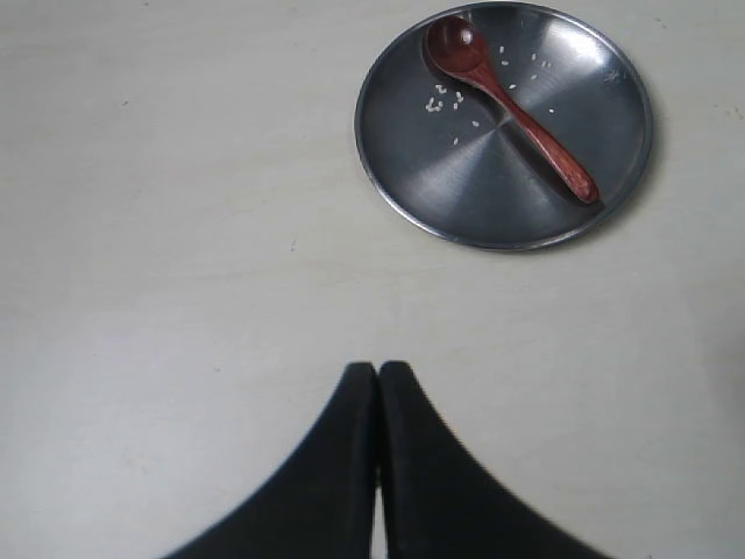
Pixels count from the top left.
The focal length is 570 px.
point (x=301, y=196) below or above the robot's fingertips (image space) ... above
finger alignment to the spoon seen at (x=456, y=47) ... 6.3 centimeters right, 6.5 centimeters up
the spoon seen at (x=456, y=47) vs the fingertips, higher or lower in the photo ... higher
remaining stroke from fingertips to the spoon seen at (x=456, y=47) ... 35.7 centimeters
